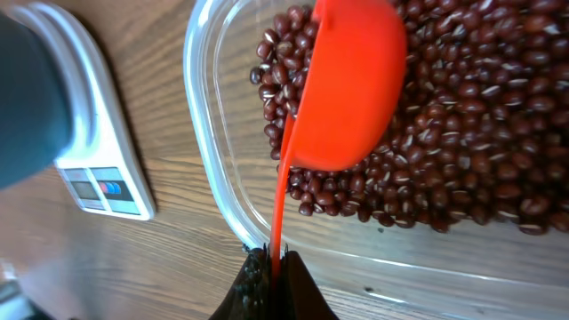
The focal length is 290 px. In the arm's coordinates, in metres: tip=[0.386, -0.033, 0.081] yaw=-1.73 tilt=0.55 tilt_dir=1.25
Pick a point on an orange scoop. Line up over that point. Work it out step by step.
Orange scoop: at (356, 72)
Going straight down, the gripper lands at: (332, 208)
Offset right in the picture ~ 0.010 m
Offset up in the picture ~ 0.059 m
Picture right, in the arm's axes = (cos(yaw), sin(yaw)) = (cos(-1.73), sin(-1.73)) = (-0.159, -0.987)
Picture up, in the arm's axes = (-sin(yaw), cos(yaw)) = (0.987, -0.159)
Move = offset right * picture right + offset up * picture up = 0.010 * (-0.159, -0.987) + 0.059 * (0.987, -0.159) = (0.057, -0.019) m
Goal = tip + move = (0.386, -0.033) + (0.057, -0.019) = (0.443, -0.052) m
Length of the move = sqrt(0.057**2 + (-0.019)**2) = 0.060 m
Lined up before the move (within 0.02 m)? 0.060 >= 0.02, so no
